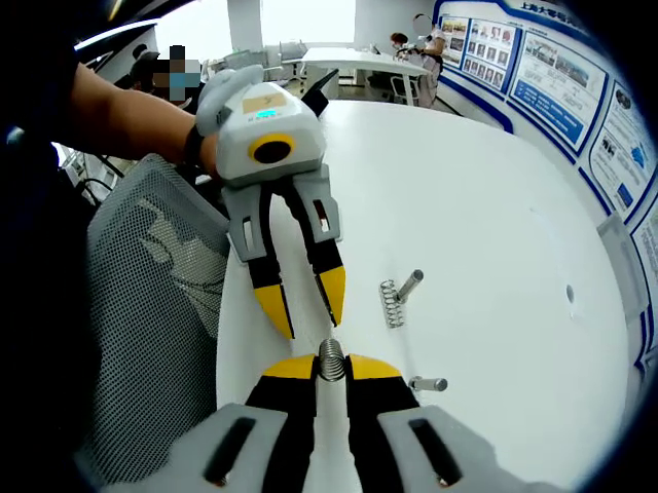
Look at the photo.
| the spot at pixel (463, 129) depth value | 19.9 inches |
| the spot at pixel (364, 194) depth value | 12.6 inches |
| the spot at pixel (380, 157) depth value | 14.8 inches |
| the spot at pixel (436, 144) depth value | 16.8 inches |
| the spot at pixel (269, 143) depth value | 4.2 inches |
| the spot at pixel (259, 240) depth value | 6.1 inches |
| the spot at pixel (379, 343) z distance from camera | 8.1 inches |
